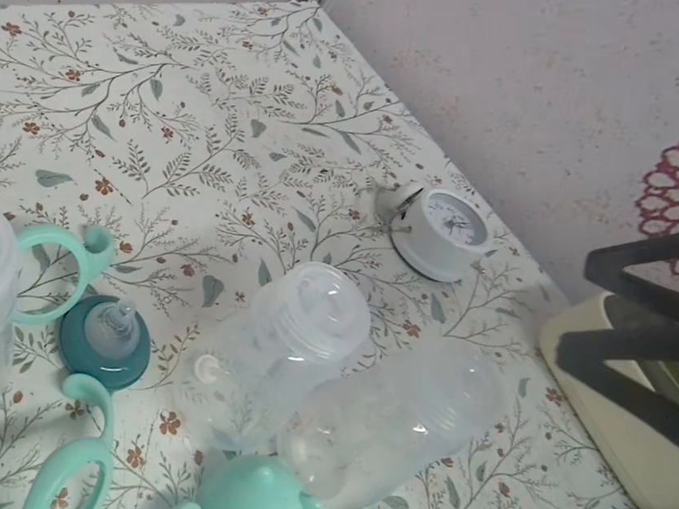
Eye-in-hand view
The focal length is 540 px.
[request] Does the surface at 608,7 appear closer to the camera than the surface at 642,479 in this picture?
[reply] Nope.
[request] Which is more close to camera, the surface at 632,40 or the surface at 79,328?
[reply] The surface at 79,328.
[request] The surface at 252,467 or the surface at 654,467: which one is farther away from the camera?
[reply] The surface at 654,467.
[request] Tell me how far into the scene the surface at 473,295 sits, measured from the camera.
[reply] Around 64.2 cm.
